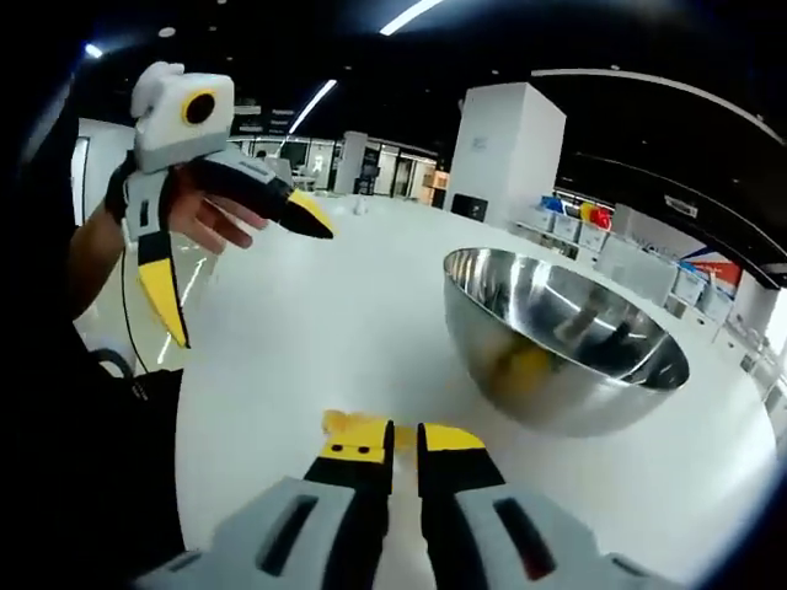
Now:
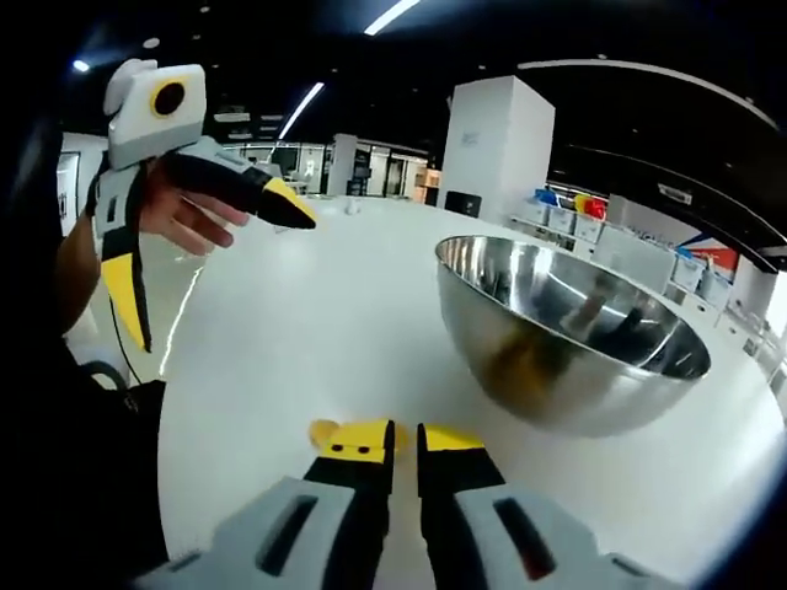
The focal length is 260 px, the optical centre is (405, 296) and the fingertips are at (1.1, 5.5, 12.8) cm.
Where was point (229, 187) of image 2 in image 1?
[253, 195]
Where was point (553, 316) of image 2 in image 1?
[548, 325]
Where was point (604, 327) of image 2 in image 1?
[594, 338]
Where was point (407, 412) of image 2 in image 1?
[408, 411]
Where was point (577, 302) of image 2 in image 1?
[571, 314]
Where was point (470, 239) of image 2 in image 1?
[475, 251]
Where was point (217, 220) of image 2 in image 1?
[234, 220]
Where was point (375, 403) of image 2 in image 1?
[378, 402]
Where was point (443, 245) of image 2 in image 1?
[450, 258]
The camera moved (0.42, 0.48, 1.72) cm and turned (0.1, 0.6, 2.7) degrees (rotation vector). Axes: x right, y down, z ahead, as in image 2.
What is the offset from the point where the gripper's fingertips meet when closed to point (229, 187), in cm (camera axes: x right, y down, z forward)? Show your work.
Same point in image 1: (253, 195)
Lens distortion: too large to triangulate
Estimated depth ≈ 14.1 cm
Right of the camera ≈ -12.5 cm
Down from the camera ≈ -7.8 cm
From the fingertips = (right, down, depth) - fingertips = (-12.5, -7.8, 14.1) - (1.1, 5.5, 12.8) = (-13.6, -13.3, 1.3) cm
Between the fingers? no
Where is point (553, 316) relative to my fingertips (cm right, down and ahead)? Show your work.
Same point in image 1: (548, 325)
Lens distortion: too large to triangulate
Estimated depth ≈ 18.8 cm
Right of the camera ≈ 12.2 cm
Down from the camera ≈ 1.6 cm
From the fingertips = (right, down, depth) - fingertips = (12.2, 1.6, 18.8) - (1.1, 5.5, 12.8) = (11.1, -3.9, 6.0) cm
Between the fingers? no
